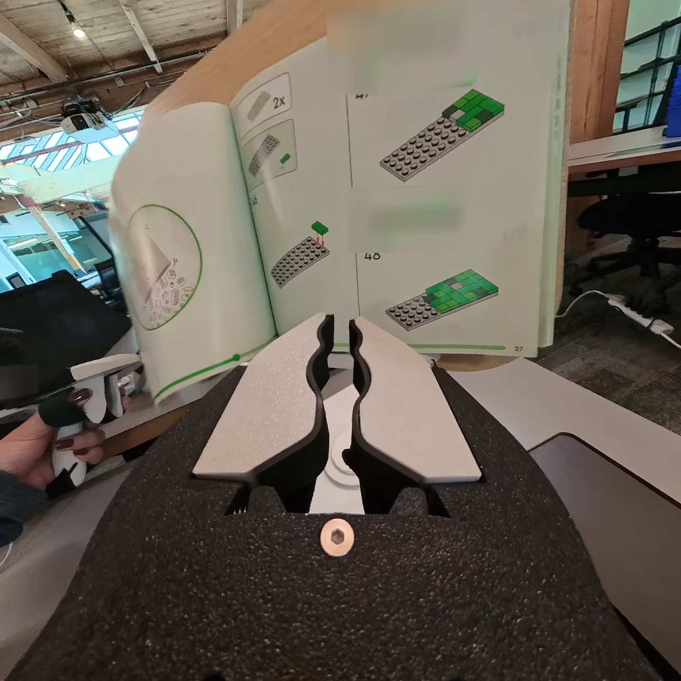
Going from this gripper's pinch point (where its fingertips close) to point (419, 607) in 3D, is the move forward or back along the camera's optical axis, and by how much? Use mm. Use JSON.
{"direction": "back", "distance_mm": 101}

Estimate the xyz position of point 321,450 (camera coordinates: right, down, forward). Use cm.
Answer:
(-0.5, 2.9, 7.6)

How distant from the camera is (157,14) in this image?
137.52 inches

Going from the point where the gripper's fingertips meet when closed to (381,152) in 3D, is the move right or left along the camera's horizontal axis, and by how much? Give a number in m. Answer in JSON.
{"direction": "right", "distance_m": 0.023}

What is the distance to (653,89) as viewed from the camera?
3444 millimetres

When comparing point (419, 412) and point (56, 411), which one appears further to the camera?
point (56, 411)

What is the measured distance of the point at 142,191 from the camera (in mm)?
208

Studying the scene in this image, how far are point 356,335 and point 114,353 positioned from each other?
93.3 cm

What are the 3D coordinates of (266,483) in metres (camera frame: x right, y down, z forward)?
(-0.016, 0.032, 0.063)

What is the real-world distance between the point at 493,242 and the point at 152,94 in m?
6.231

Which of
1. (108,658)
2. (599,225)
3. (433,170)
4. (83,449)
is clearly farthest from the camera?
(599,225)

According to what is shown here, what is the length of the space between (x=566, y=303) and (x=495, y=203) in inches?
76.29

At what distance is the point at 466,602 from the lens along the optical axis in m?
0.042

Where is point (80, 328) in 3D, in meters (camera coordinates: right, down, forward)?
(-0.749, -0.035, 0.824)

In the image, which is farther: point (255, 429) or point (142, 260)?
point (142, 260)

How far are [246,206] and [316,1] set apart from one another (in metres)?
0.119

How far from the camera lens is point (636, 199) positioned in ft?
4.652

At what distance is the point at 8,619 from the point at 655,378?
1755 millimetres

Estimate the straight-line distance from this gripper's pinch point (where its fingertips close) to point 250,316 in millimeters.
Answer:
108

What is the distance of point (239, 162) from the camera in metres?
0.212

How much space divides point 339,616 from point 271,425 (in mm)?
41

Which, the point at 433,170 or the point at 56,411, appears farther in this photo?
the point at 56,411

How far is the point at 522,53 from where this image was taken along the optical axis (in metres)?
0.123

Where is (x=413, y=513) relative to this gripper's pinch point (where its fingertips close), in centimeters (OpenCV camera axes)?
(1.4, 4.4, -8.7)

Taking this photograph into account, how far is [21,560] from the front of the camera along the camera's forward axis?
336 mm

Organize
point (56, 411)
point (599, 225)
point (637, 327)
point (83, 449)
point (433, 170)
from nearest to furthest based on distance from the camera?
1. point (433, 170)
2. point (56, 411)
3. point (83, 449)
4. point (637, 327)
5. point (599, 225)

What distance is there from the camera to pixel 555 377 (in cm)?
34.4
